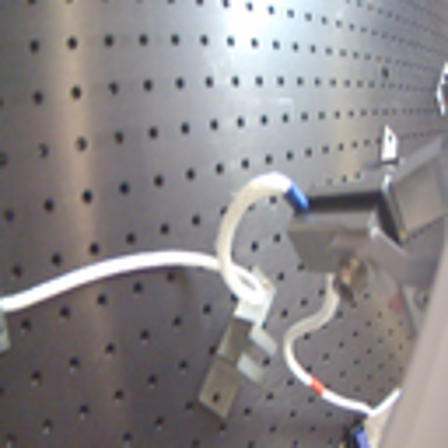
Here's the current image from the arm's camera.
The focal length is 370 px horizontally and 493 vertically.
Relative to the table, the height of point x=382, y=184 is 162mm.
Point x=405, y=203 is 167mm above the table.
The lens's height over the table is 222mm.
